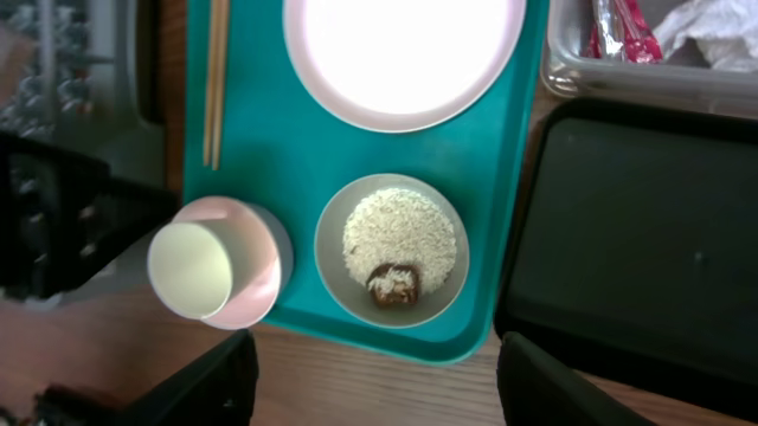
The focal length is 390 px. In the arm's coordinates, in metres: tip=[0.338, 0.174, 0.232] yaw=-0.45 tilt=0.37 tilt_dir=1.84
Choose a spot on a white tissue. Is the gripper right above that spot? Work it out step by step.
White tissue: pixel (712, 21)
Going straight down, the gripper lands at: (446, 216)
Offset right in the image ≈ 0.149 m
Offset up in the image ≈ 0.125 m
Image right, in the arm's axes = (cos(yaw), sin(yaw)) = (cos(-0.45), sin(-0.45)) = (0.900, -0.435)
Image up, in the arm's axes = (-sin(yaw), cos(yaw)) = (0.435, 0.900)
Move = offset right × image right + offset up × image up = 0.149 × (0.900, -0.435) + 0.125 × (0.435, 0.900) = (0.188, 0.048) m
New position = tip + move = (0.338, 0.174) + (0.188, 0.048) = (0.526, 0.222) m
Distance to move = √(0.188² + 0.048²) = 0.194 m
Lined up (within 0.02 m)? 0.194 ≥ 0.02, so no
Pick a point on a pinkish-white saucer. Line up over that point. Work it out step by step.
Pinkish-white saucer: pixel (245, 309)
Going straight down, the gripper lands at: (446, 216)
Offset right in the image ≈ -0.178 m
Offset up in the image ≈ -0.095 m
Image right, in the arm's axes = (cos(yaw), sin(yaw)) = (cos(-0.45), sin(-0.45)) = (0.900, -0.435)
Image up, in the arm's axes = (-sin(yaw), cos(yaw)) = (0.435, 0.900)
Move = offset right × image right + offset up × image up = -0.178 × (0.900, -0.435) + (-0.095) × (0.435, 0.900) = (-0.202, -0.008) m
New position = tip + move = (0.338, 0.174) + (-0.202, -0.008) = (0.136, 0.166) m
Distance to move = √((-0.202)² + (-0.008)²) = 0.202 m
Lined up before moving (within 0.02 m)? 0.202 ≥ 0.02, so no
